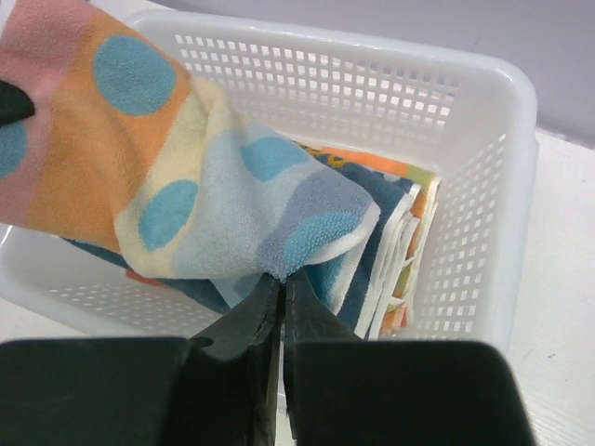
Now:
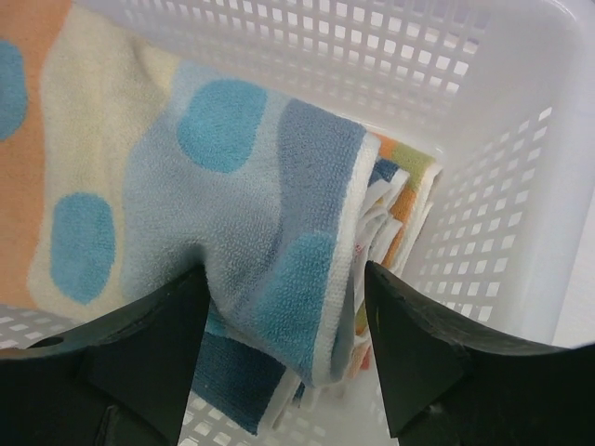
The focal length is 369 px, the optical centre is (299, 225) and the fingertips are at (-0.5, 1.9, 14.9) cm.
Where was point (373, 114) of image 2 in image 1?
[386, 145]
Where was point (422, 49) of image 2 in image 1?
[417, 101]
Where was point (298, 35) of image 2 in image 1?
[328, 97]
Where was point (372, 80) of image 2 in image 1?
[383, 122]
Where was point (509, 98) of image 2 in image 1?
[479, 130]
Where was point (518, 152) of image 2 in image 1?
[489, 163]
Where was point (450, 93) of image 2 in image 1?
[439, 127]
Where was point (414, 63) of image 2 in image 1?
[412, 110]
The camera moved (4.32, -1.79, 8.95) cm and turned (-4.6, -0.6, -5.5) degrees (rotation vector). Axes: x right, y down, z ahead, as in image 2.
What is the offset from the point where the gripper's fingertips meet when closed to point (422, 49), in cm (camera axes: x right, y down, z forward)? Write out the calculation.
Same point in image 1: (417, 101)
Lens distortion: small
Without the rotation = (417, 101) rotated by (4.6, 0.6, 5.5) degrees = (438, 79)
Shift in y = 79 − 49 = 30 px
Pixels from centre = 79 − 225 = -146 px
Depth = (focal length × move down − pixels from centre × move ahead) / shift = (369 × (-1.79) − (-146) × 8.95) / 30 = (-660.51 − (-1306.7)) / 30 = 646.19 / 30 = 21.5 cm
Right of the camera = (x − centre x) × depth / focal length = (422 − 299) × 21.5 / 369 = 7.2 cm
Down from the camera = (y − centre y) × depth / focal length = (49 − 225) × 21.5 / 369 = -10.3 cm
Offset = (right, down, depth) − fingertips = (7.2, -10.3, 21.5) − (-0.5, 1.9, 14.9) = (7.7, -12.2, 6.6) cm
If I closed now, would that point be between the fingertips? no
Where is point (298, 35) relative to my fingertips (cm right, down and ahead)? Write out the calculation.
Same point in image 1: (328, 97)
Lens distortion: small
Without the rotation = (328, 97) rotated by (4.6, 0.6, 5.5) degrees = (347, 66)
Shift in x = 347 − 298 = 49 px
Pixels from centre = 347 − 299 = 48 px
Depth = (focal length × move right − pixels from centre × move ahead) / shift = (369 × 4.32 − 48 × 8.95) / 49 = (1594.08 − 429.6) / 49 = 1164.48 / 49 = 23.8 cm
Right of the camera = (x − centre x) × depth / focal length = (298 − 299) × 23.8 / 369 = -0.1 cm
Down from the camera = (y − centre y) × depth / focal length = (35 − 225) × 23.8 / 369 = -12.3 cm
Offset = (right, down, depth) − fingertips = (-0.1, -12.3, 23.8) − (-0.5, 1.9, 14.9) = (0.4, -14.2, 8.9) cm
If I closed now, would that point be between the fingertips? no
